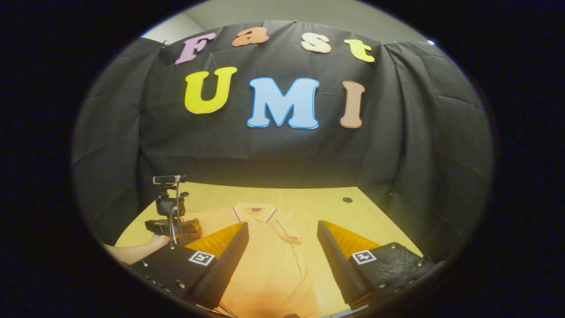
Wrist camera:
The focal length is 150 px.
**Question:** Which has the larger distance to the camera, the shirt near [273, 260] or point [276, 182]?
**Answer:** Point [276, 182]

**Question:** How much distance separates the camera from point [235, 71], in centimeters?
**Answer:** 55.0 cm

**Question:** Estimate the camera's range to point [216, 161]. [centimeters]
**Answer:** 67.0 cm

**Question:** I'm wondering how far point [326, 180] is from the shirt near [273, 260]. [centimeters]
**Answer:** 55.1 cm

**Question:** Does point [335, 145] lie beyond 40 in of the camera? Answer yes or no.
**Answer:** No

